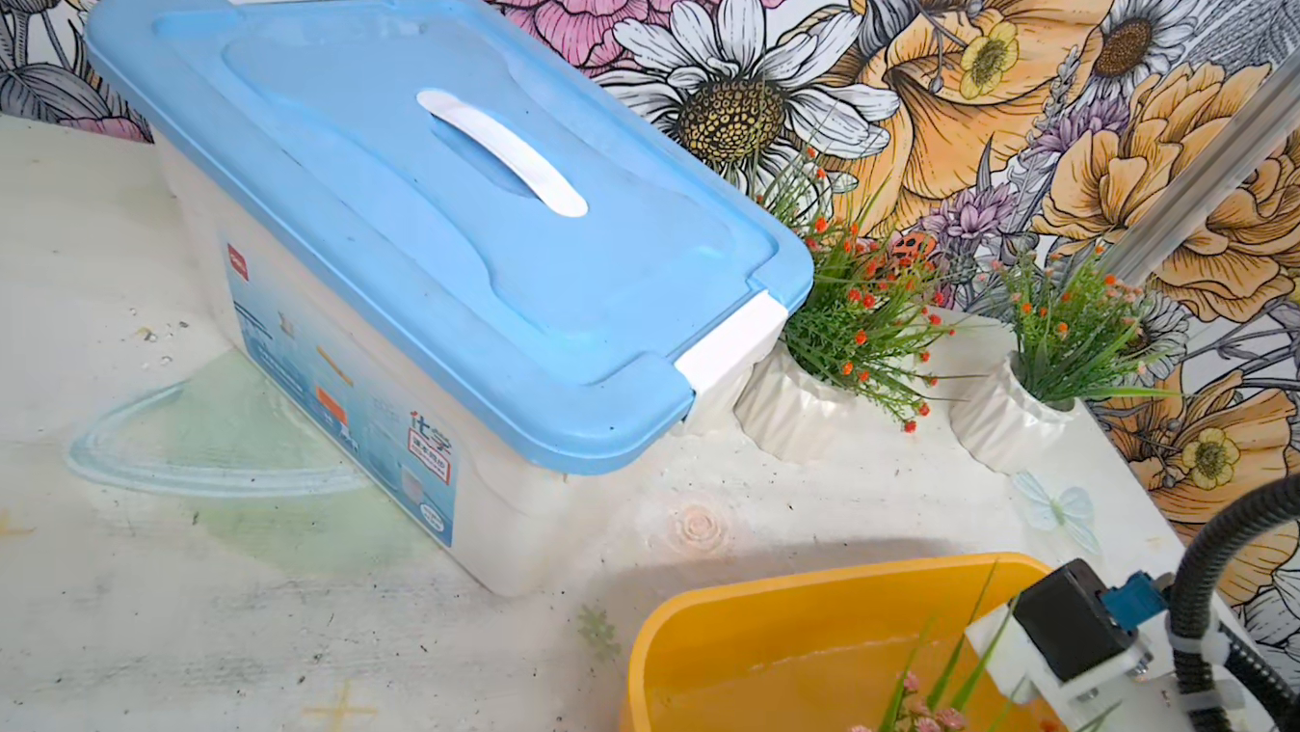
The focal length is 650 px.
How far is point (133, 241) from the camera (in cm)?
44.6
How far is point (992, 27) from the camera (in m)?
0.61
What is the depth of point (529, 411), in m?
0.24
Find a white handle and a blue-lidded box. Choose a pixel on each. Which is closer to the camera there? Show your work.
White handle: at (468, 120), depth ≈ 34.7 cm
Blue-lidded box: at (501, 284), depth ≈ 28.1 cm
Comparison: 28.1 < 34.7
Closer to the camera: blue-lidded box
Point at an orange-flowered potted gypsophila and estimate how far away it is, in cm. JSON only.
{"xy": [848, 356], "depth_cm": 46.4}
